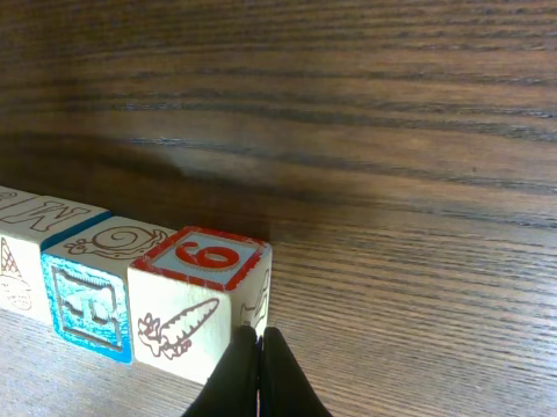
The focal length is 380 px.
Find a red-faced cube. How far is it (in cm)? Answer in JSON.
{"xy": [199, 279], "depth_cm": 9.1}
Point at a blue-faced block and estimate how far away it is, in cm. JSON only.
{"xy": [86, 262], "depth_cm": 10.1}
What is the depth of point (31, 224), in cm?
11.7
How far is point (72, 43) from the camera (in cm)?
11.6
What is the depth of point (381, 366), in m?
0.111
